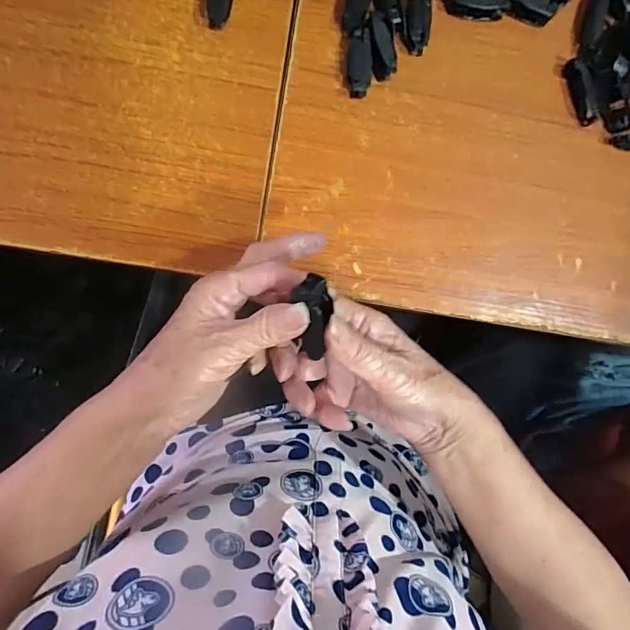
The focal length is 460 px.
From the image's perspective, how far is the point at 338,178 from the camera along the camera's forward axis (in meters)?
0.38

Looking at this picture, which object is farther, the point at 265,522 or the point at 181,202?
the point at 181,202

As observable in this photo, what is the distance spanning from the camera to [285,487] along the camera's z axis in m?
0.33

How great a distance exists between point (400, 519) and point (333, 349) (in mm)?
173

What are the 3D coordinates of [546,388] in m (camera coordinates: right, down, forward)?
(0.298, 0.095, 0.590)

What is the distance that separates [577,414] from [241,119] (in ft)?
1.77

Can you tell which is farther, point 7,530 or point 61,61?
point 61,61

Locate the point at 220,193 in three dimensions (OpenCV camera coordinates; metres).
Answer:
(-0.076, -0.098, 0.369)

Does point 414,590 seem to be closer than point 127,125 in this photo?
Yes

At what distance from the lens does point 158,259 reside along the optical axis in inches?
14.30

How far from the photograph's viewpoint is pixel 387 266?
1.257 feet

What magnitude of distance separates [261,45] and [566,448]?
1.814 feet

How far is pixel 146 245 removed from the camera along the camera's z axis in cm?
36.3

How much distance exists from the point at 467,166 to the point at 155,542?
0.36 meters

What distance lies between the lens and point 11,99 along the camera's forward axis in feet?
1.17

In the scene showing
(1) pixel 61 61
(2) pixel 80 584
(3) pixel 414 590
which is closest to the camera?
(2) pixel 80 584

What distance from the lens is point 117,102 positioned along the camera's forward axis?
0.36 meters

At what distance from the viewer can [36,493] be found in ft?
0.86

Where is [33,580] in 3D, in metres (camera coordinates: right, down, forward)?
(-0.166, 0.157, 0.270)

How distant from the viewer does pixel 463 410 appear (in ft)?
0.97

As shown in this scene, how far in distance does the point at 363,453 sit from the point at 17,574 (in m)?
0.26

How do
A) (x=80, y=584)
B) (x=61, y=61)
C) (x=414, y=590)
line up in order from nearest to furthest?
(x=80, y=584) < (x=414, y=590) < (x=61, y=61)

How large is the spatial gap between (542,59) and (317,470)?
39.5 centimetres
